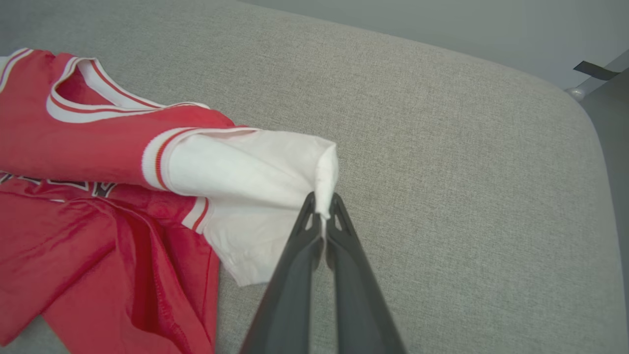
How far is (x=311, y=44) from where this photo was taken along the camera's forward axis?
0.275 metres

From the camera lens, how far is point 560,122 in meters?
0.258

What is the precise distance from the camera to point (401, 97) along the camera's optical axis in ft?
0.814

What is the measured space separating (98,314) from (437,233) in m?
0.263

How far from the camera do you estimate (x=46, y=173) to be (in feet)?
0.539

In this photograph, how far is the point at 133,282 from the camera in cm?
14.4

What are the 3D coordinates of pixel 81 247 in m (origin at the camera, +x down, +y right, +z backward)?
(0.052, -0.165, -0.166)

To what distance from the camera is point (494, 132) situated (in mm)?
241

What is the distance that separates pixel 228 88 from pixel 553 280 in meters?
0.340

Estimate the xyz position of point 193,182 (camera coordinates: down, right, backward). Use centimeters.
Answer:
(0.4, -6.3, -12.7)

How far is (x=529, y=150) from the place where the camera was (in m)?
0.237

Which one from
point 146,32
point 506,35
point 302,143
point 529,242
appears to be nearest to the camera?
point 302,143

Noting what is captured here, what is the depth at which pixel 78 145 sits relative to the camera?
156 millimetres

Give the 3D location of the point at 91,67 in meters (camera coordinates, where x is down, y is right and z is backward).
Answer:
(-0.111, -0.226, -0.237)

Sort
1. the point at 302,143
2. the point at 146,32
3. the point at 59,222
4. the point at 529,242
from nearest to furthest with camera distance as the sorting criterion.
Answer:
the point at 302,143 → the point at 59,222 → the point at 529,242 → the point at 146,32

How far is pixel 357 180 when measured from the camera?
0.210 m

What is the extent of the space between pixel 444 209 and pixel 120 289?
26.0 centimetres

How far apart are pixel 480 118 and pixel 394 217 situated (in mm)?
149

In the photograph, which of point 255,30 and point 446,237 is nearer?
point 446,237

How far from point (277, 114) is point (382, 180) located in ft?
0.376

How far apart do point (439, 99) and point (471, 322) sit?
20.6 centimetres

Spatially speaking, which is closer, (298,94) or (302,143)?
(302,143)

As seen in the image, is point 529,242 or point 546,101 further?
point 546,101
